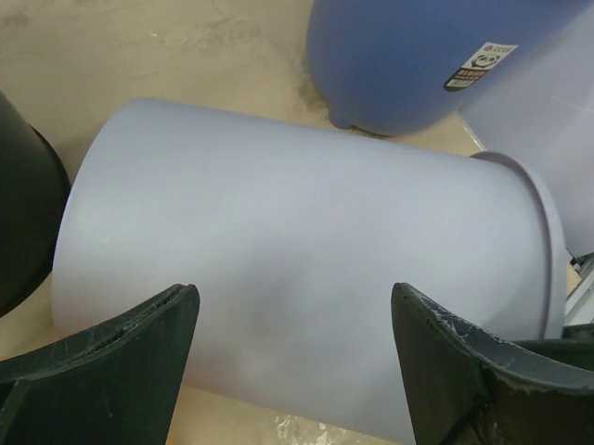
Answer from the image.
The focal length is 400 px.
camera depth of pixel (277, 100): 482 mm.
viewer distance to pixel (185, 276): 217 mm.
pixel (286, 293) depth (from camera): 221 mm.
pixel (39, 222) camera distance: 338 mm.
measured distance pixel (28, 160) to pixel (286, 293): 235 mm.
farther from lens, pixel (212, 265) or pixel (20, 110): Pixel (20, 110).
depth at pixel (28, 160): 311 mm.
